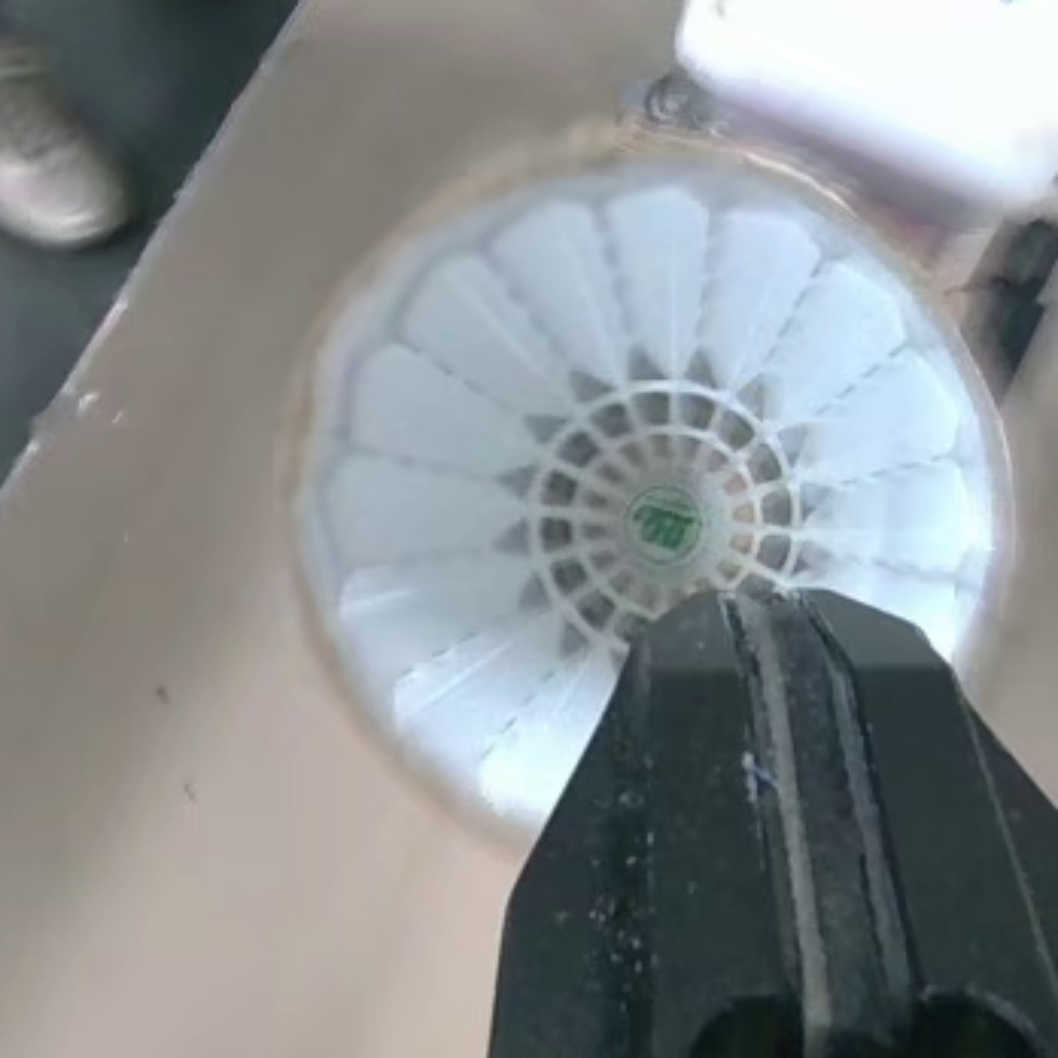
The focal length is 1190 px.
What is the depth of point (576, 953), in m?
0.06
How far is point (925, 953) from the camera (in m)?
0.06
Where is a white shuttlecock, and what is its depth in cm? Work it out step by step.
Position in the image: (646, 381)
Edges: (312, 592), (954, 338)
Size in pixels = √((954 − 312)² + (592 − 338)²) = 690 px
Actual size ≈ 7.4 cm
Depth = focal length × actual size / size in pixels = 1190 × 7.4 / 690 = 12.8 cm
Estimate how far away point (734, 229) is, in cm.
12.8
